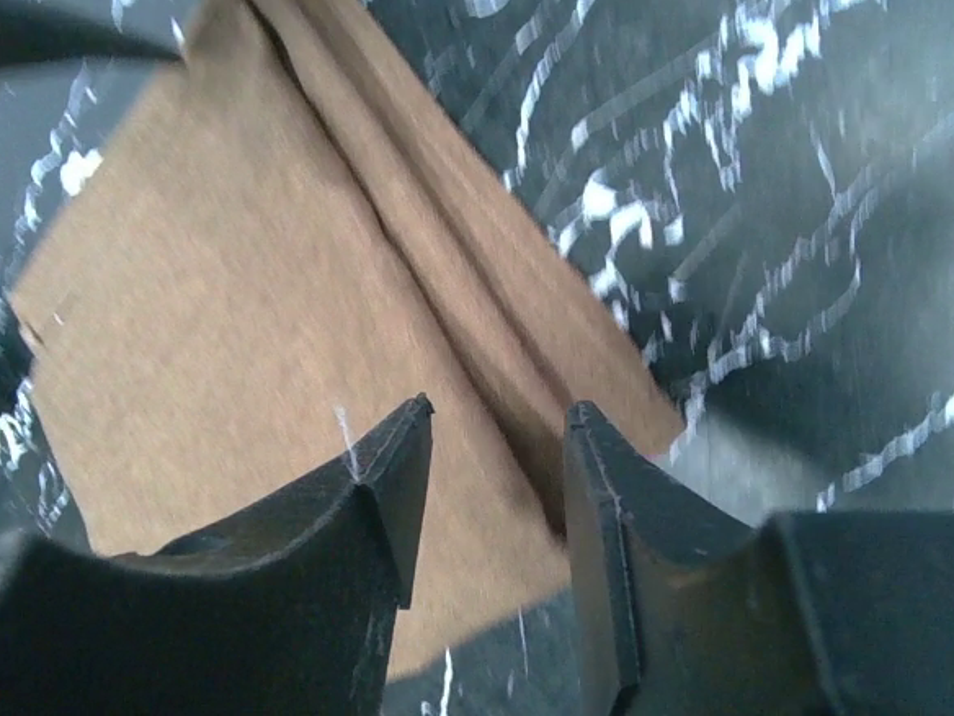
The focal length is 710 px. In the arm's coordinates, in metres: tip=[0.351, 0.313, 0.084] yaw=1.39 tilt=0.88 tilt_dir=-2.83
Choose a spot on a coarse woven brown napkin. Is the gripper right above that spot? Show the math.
Coarse woven brown napkin: at (294, 270)
Where the gripper would land: (602, 369)
Gap right in the image: about -0.115 m
Gap up in the image: about 0.026 m
Image right, in the arm's axes = (cos(yaw), sin(yaw)) = (cos(1.39), sin(1.39)) = (0.180, 0.984)
Image up, in the arm's axes = (-sin(yaw), cos(yaw)) = (-0.984, 0.180)
Move = gap right * image right + gap up * image up = -0.115 * (0.180, 0.984) + 0.026 * (-0.984, 0.180) = (-0.046, -0.108) m
Goal = tip + move = (0.351, 0.313) + (-0.046, -0.108) = (0.305, 0.205) m
Length of the move = sqrt((-0.046)^2 + (-0.108)^2) = 0.117 m
Lined up (within 0.02 m)? 0.117 >= 0.02, so no
